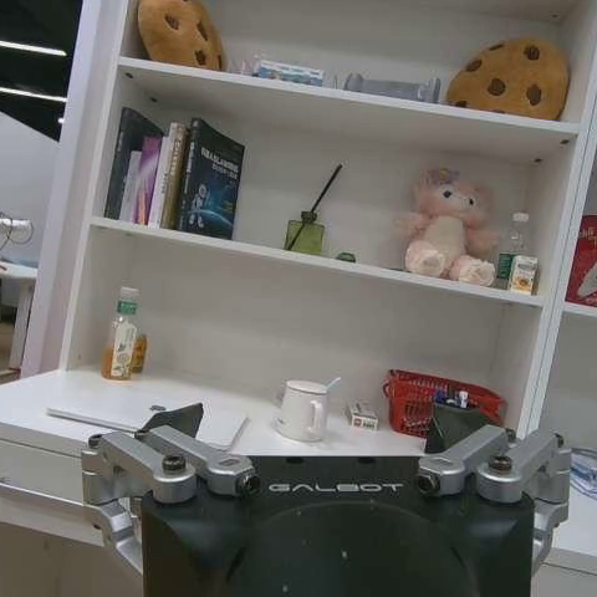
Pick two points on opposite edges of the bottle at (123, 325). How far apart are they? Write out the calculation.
True size ~ 19.1 cm
Edge pixels: (114, 378), (130, 289)
Apparent size = sqrt((130 - 114)**2 + (378 - 289)**2) = 90 px
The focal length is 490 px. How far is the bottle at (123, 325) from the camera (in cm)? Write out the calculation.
Depth = focal length * true size / apparent size = 490 * 19.1 / 90 = 104.0 cm
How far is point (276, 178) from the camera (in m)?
1.193
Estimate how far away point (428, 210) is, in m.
1.085
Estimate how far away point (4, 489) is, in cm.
67.6
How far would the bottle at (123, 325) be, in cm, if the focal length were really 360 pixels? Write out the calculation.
Depth = focal length * true size / apparent size = 360 * 19.1 / 90 = 76.4 cm
